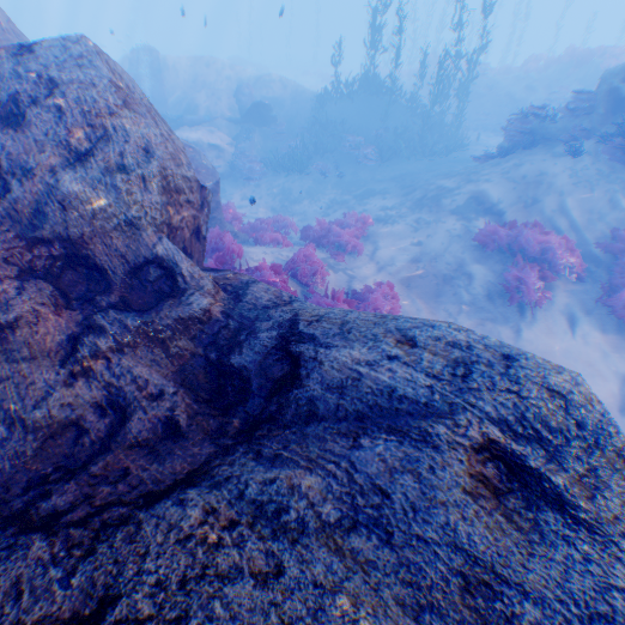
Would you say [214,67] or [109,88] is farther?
[214,67]

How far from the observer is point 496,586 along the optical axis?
2354mm

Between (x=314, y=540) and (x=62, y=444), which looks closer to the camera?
(x=314, y=540)

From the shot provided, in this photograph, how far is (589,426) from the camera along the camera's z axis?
2953 mm

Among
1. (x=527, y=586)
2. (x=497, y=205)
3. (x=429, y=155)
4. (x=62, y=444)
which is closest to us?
(x=527, y=586)

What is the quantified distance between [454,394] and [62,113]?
5.30 m

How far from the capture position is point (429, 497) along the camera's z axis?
2.64 meters

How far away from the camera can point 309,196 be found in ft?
59.6

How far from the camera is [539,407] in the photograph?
9.75 feet

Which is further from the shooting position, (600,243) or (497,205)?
(497,205)

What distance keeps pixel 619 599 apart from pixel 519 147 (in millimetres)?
14992

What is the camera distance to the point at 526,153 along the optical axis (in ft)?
45.4

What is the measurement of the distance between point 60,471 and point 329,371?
2341 mm

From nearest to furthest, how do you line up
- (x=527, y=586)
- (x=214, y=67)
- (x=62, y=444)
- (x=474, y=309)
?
(x=527, y=586)
(x=62, y=444)
(x=474, y=309)
(x=214, y=67)

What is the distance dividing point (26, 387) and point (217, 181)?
874cm

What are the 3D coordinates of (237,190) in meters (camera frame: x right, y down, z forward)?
(-3.86, -6.24, 19.17)

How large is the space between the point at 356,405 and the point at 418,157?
19.5 meters

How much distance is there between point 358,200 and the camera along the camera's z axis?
16779 millimetres

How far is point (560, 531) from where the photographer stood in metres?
2.54

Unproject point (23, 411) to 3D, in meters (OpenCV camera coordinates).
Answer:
(-2.57, 0.87, 3.26)

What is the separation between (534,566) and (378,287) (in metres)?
7.40

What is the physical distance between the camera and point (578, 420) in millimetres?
2963

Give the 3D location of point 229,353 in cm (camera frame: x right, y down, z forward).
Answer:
(-88, 42, 396)
